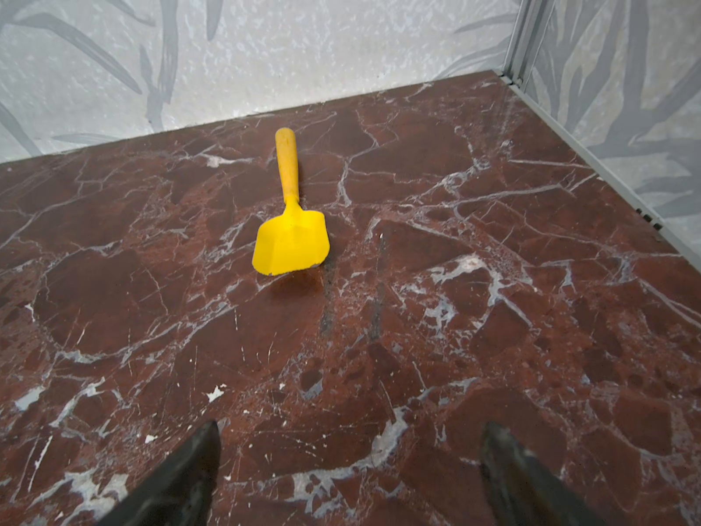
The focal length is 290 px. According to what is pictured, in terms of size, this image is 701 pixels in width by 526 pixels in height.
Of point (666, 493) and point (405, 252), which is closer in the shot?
point (666, 493)

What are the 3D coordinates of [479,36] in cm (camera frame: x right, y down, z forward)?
(20.4, -33.6, 47.4)

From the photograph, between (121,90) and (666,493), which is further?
(121,90)

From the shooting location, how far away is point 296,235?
295 mm

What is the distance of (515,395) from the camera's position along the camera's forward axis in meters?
0.207

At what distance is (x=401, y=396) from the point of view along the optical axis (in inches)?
8.38

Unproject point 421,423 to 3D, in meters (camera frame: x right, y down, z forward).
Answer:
(0.049, 0.103, 0.202)

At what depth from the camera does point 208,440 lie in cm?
8.4

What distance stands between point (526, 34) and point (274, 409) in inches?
23.19

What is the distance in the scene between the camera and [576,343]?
0.224 metres

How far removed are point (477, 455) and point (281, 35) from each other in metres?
0.520

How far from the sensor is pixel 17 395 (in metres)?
0.237

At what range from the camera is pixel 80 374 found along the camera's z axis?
0.243m

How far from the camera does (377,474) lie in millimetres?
188

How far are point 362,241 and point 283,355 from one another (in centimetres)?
12.6

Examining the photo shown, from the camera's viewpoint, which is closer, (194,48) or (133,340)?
(133,340)

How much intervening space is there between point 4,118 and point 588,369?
30.64 inches
